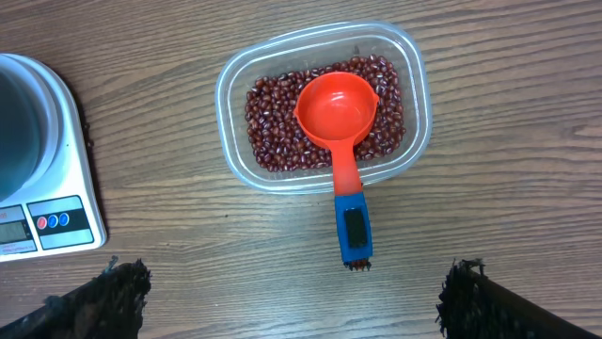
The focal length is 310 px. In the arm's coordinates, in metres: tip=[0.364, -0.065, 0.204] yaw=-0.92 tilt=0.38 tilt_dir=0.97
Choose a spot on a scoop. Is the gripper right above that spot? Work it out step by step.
Scoop: at (337, 103)
Where the gripper would land: (325, 187)
Error right in the image ~ 0.009 m
Error up in the image ~ 0.078 m
Image right, in the arm's axes = (cos(yaw), sin(yaw)) = (cos(-0.92), sin(-0.92)) = (0.606, -0.796)
Image up, in the arm's axes = (-sin(yaw), cos(yaw)) = (0.796, 0.606)
Move = error right * image right + error up * image up = 0.009 * (0.606, -0.796) + 0.078 * (0.796, 0.606) = (0.068, 0.040) m
Target = tip + move = (0.364, -0.065) + (0.068, 0.040) = (0.432, -0.025) m
Distance to move = sqrt(0.068**2 + 0.040**2) = 0.079 m
Lined up (within 0.02 m)? 0.079 >= 0.02, so no
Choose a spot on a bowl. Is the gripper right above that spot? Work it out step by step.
Bowl: at (323, 45)
Where the gripper would land: (325, 187)
Error right in the image ~ -0.002 m
Error up in the image ~ 0.117 m
Image right, in the arm's axes = (cos(yaw), sin(yaw)) = (cos(-0.92), sin(-0.92)) = (0.606, -0.796)
Image up, in the arm's axes = (-sin(yaw), cos(yaw)) = (0.796, 0.606)
Move = error right * image right + error up * image up = -0.002 * (0.606, -0.796) + 0.117 * (0.796, 0.606) = (0.092, 0.072) m
Target = tip + move = (0.364, -0.065) + (0.092, 0.072) = (0.456, 0.007) m
Distance to move = sqrt(0.092**2 + 0.072**2) = 0.117 m
Lined up (within 0.02 m)? 0.117 >= 0.02, so no
